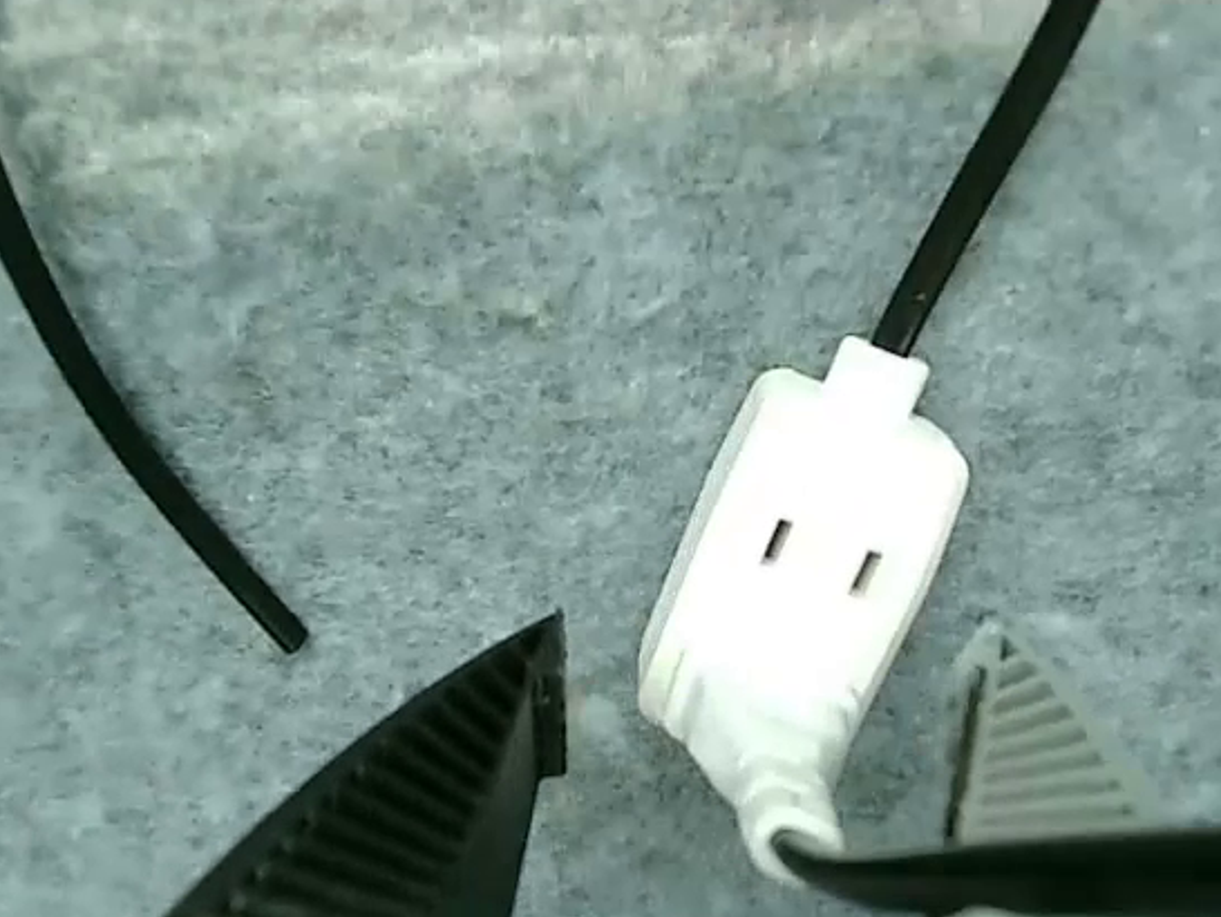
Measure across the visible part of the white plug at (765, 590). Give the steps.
True span ≈ 3.1 cm
Edges: (675, 559), (901, 637)
Span in pixels = sqrt((901 - 675)^2 + (637 - 559)^2) = 239 px
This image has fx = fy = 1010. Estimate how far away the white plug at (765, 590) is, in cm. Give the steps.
Distance = focal length * true span / span in pixels = 1010 * 3.1 / 239 = 13.1 cm
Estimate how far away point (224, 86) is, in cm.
12.3
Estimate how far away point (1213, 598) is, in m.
0.151
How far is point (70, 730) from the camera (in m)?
0.165
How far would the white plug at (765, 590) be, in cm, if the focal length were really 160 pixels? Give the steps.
Distance = focal length * true span / span in pixels = 160 * 3.1 / 239 = 2.1 cm
